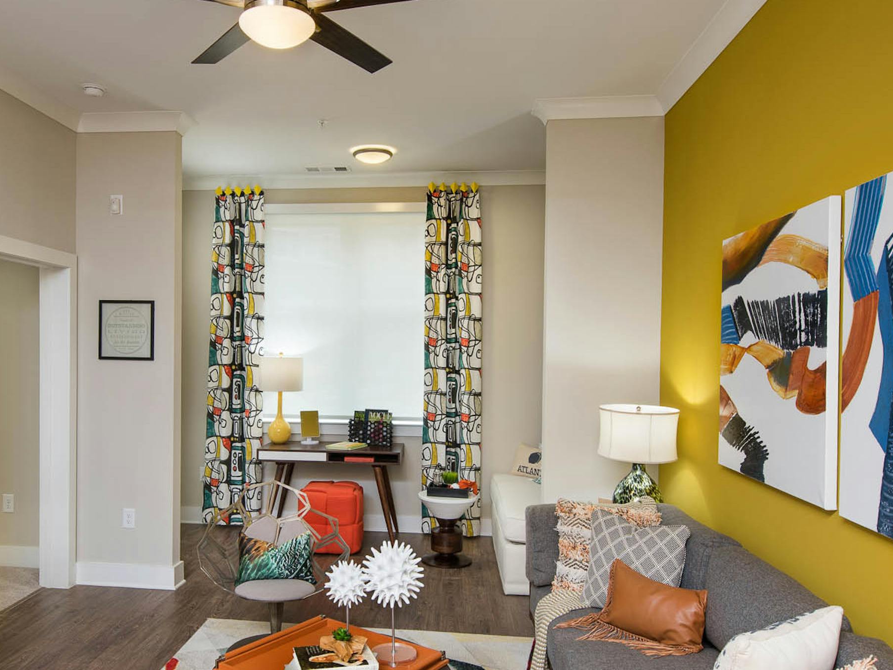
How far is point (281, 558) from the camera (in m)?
3.307
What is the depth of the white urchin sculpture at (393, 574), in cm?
233.6
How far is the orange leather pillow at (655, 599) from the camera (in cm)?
249.4
